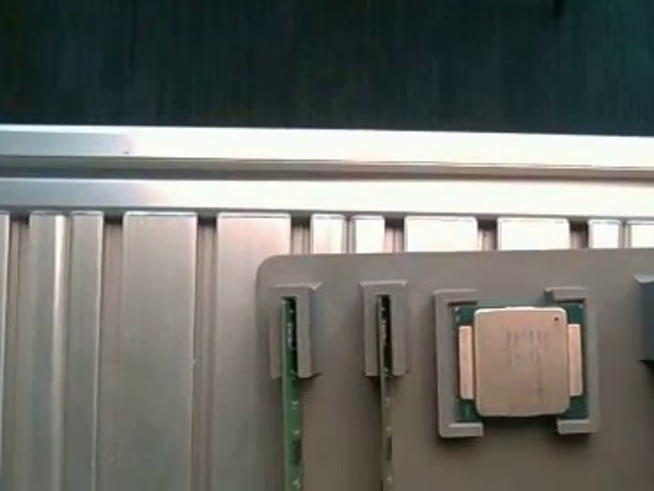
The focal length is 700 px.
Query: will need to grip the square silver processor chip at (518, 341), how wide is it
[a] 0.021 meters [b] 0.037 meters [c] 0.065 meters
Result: [b] 0.037 meters
